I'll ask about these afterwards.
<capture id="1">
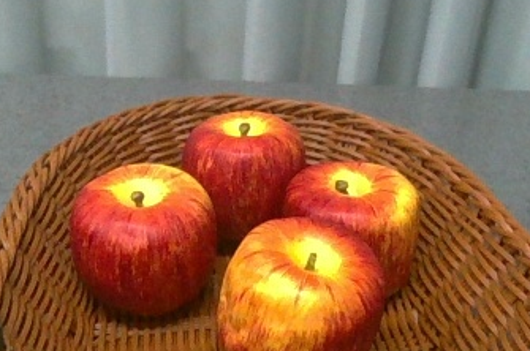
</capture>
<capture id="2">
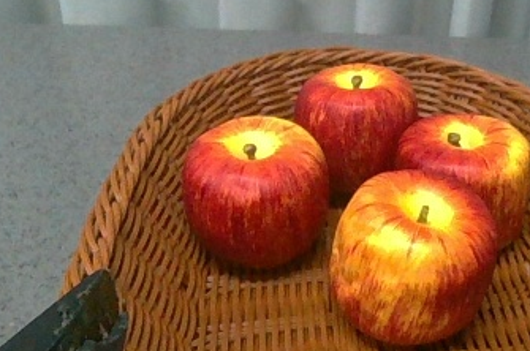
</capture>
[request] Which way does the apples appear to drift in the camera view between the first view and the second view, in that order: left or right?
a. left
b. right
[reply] b
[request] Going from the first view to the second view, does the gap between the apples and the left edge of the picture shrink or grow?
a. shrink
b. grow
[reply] b
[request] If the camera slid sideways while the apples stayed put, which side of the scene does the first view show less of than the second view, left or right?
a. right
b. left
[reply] b
